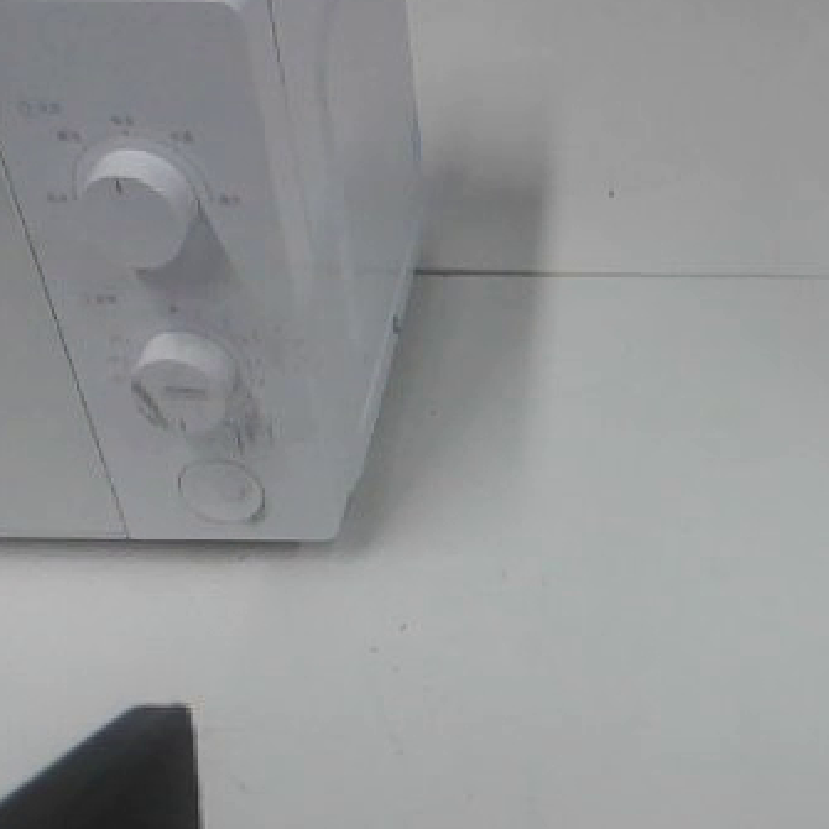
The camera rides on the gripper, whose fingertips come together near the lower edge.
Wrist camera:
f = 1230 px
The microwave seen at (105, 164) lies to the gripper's left.
